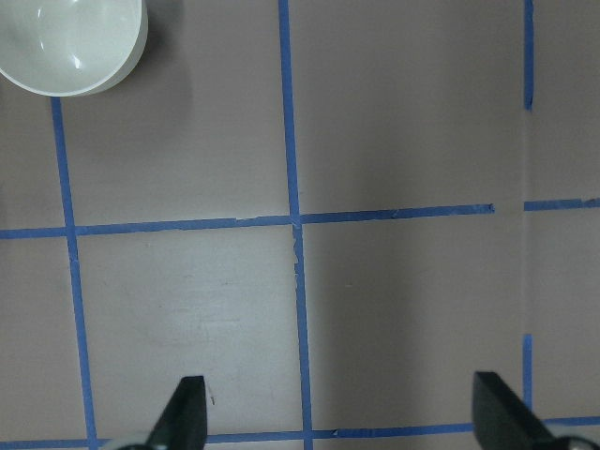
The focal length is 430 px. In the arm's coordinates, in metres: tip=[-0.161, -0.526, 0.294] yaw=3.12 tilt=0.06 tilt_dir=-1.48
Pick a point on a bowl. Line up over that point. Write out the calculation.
Bowl: pixel (63, 47)
Where the gripper would land: (318, 265)
Gap right in the image ≈ -0.256 m
Gap up in the image ≈ 0.230 m
Image right, in the arm's axes = (cos(yaw), sin(yaw)) = (cos(3.12), sin(3.12)) = (-1.000, 0.022)
Image up, in the arm's axes = (-sin(yaw), cos(yaw)) = (-0.022, -1.000)
Move = gap right × image right + gap up × image up = -0.256 × (-1.000, 0.022) + 0.230 × (-0.022, -1.000) = (0.251, -0.236) m
New position = tip + move = (-0.161, -0.526) + (0.251, -0.236) = (0.090, -0.762) m
Distance to move = √(0.251² + (-0.236)²) = 0.345 m
Lined up already (within 0.02 m)? 0.345 ≥ 0.02, so no
